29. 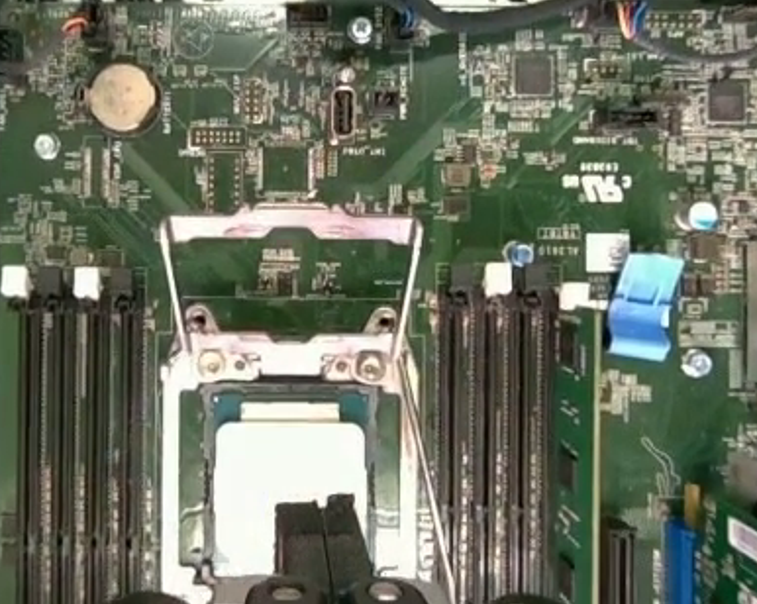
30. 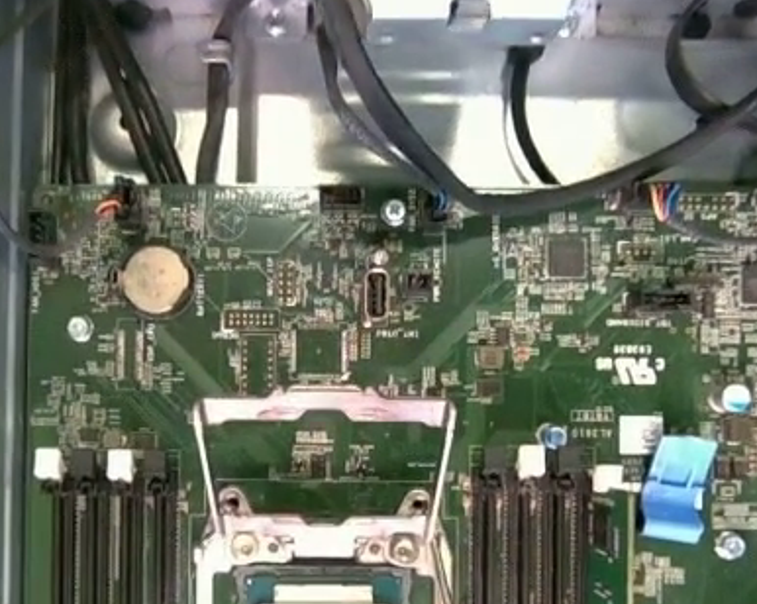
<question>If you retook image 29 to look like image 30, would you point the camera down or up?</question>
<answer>up</answer>
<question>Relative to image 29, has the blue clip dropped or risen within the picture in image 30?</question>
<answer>dropped</answer>
